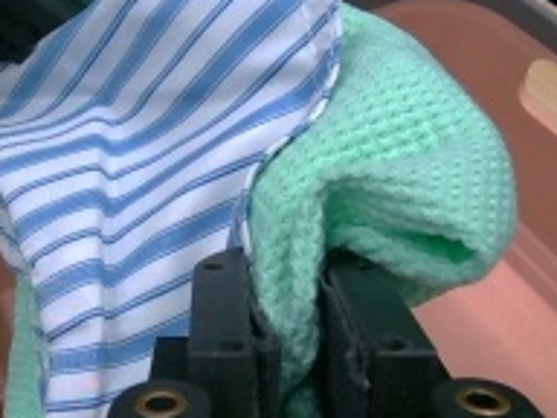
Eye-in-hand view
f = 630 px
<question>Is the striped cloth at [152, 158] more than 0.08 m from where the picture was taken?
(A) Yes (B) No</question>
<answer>(A)</answer>
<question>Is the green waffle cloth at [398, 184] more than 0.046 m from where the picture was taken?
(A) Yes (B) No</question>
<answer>(A)</answer>
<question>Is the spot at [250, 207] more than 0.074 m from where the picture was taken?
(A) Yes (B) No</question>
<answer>(A)</answer>
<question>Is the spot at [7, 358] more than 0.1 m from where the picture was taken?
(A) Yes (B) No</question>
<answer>(A)</answer>
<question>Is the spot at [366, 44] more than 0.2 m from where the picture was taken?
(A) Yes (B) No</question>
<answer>(B)</answer>
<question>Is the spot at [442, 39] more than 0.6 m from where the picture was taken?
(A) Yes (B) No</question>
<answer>(B)</answer>
